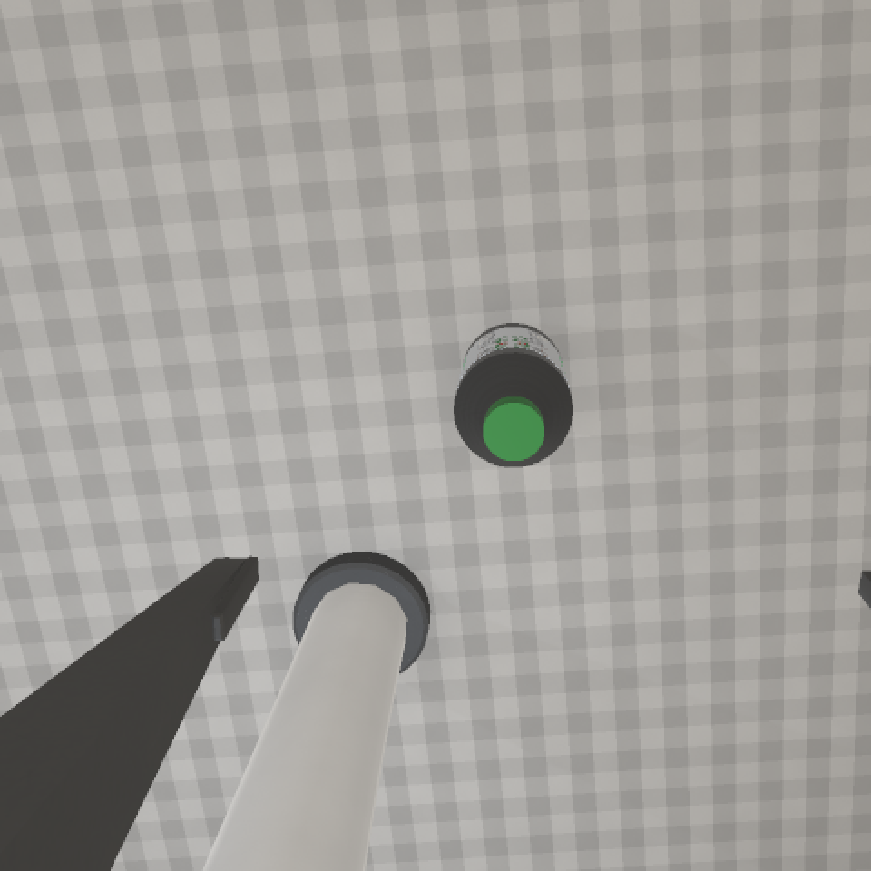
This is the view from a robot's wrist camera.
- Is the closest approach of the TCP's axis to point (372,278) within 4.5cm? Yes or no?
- No.
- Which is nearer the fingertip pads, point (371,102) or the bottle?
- The bottle.
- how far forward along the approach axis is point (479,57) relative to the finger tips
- 41.9cm.
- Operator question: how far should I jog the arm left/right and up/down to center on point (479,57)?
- Left by 2.4cm; up by 11.3cm.
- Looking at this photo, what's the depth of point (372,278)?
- 54.4cm.
